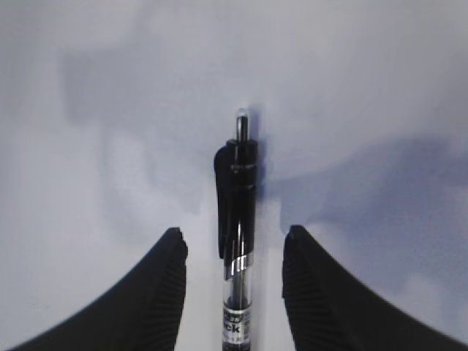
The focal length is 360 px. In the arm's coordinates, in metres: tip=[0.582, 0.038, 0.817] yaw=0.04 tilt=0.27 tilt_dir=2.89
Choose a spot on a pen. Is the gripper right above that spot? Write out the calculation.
Pen: at (237, 240)
Going straight down, the gripper lands at: (239, 220)
Offset right in the picture ≈ 0.000 m
Offset up in the picture ≈ -0.008 m
Picture right, in the arm's axes = (cos(yaw), sin(yaw)) = (cos(0.04), sin(0.04)) = (0.999, 0.040)
Picture up, in the arm's axes = (-sin(yaw), cos(yaw)) = (-0.040, 0.999)
Move = offset right × picture right + offset up × picture up = 0.000 × (0.999, 0.040) + (-0.008) × (-0.040, 0.999) = (0.000, -0.008) m
Target = tip + move = (0.582, 0.038) + (0.000, -0.008) = (0.582, 0.030) m
Distance to move = √(0.000² + (-0.008)²) = 0.008 m
Lined up (within 0.02 m)? 0.008 < 0.02, so yes
